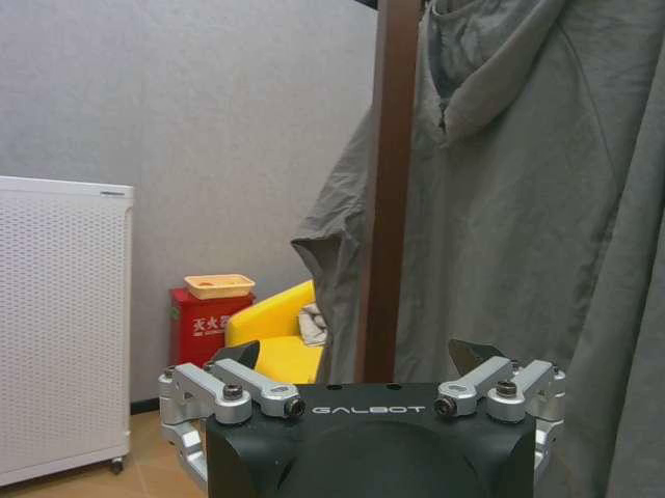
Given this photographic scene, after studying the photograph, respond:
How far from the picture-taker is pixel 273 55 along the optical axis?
184.6 cm

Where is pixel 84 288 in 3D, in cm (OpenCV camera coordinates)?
(-76.7, 10.3, 124.8)

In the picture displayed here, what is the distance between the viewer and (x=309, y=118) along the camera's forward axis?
198.6 cm

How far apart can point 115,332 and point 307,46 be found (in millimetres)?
1500

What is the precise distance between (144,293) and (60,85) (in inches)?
32.18

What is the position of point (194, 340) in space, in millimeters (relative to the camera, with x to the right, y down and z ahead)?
(-558, 340, 1630)

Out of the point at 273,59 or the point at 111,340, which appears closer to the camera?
the point at 111,340

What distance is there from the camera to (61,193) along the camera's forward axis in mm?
1185

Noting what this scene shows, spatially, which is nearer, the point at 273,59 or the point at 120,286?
the point at 120,286

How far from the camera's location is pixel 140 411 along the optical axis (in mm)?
1668

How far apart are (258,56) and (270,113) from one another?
24.6 cm

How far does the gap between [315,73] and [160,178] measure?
0.893m

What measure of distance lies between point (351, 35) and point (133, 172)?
1256mm

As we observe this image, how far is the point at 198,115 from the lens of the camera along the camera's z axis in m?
1.708

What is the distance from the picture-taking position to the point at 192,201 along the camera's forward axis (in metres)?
1.746

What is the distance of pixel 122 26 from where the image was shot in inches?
59.36

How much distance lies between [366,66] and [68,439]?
2.043 meters

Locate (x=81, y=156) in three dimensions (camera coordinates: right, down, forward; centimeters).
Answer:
(-92.9, -36.5, 149.1)

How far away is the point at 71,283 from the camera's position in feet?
4.020

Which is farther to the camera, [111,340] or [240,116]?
[240,116]

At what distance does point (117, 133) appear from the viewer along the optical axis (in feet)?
5.089
